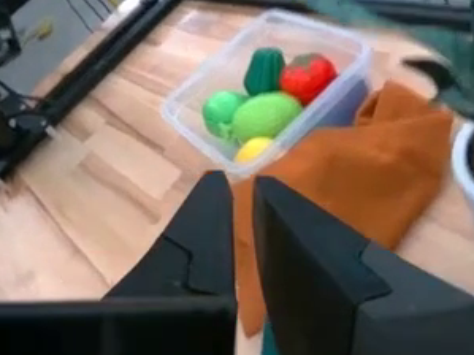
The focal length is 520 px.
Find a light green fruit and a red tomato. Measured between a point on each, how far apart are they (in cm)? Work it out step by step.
Light green fruit: pixel (221, 106), depth ≈ 52.4 cm
Red tomato: pixel (308, 73), depth ≈ 48.7 cm
Offset across the image ≈ 8.6 cm
Depth offset = 52.4 - 48.7 = 3.7 cm
Total distance = √(offset across the image² + depth offset²) = √(8.6² + 3.7²) = 9.4 cm
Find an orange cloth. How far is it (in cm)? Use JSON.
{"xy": [368, 168], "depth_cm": 37.8}
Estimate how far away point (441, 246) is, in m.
0.356
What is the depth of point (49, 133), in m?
0.777
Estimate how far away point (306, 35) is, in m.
0.516
